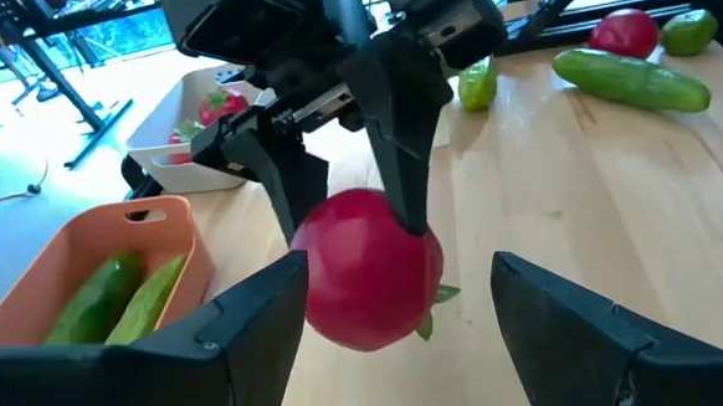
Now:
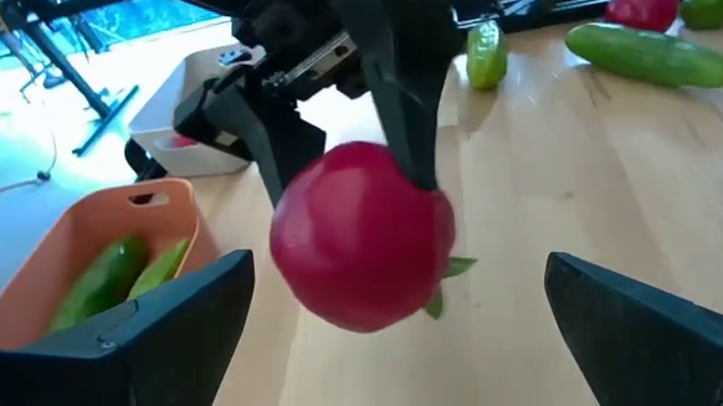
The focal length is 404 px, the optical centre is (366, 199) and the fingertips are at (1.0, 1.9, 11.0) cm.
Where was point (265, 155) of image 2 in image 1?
[275, 189]
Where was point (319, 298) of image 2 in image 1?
[330, 324]
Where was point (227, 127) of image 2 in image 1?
[239, 160]
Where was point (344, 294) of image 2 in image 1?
[350, 321]
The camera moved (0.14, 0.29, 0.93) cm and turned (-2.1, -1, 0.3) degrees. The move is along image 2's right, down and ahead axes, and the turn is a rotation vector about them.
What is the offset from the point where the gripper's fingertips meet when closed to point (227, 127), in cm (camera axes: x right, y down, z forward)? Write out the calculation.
In image 1: (239, 160)
Lens distortion: small, but the parallax is too slight for a reliable depth
Depth by eye ≈ 19.6 cm
Right of the camera = (x - centre x) · depth / focal length = (227 - 366) · 19.6 / 404 = -6.7 cm
Down from the camera = (y - centre y) · depth / focal length = (127 - 199) · 19.6 / 404 = -3.5 cm
From the fingertips = (right, down, depth) - fingertips = (-6.7, -3.5, 19.6) - (1.0, 1.9, 11.0) = (-7.7, -5.4, 8.6) cm
Is that point where the fingertips would close? no
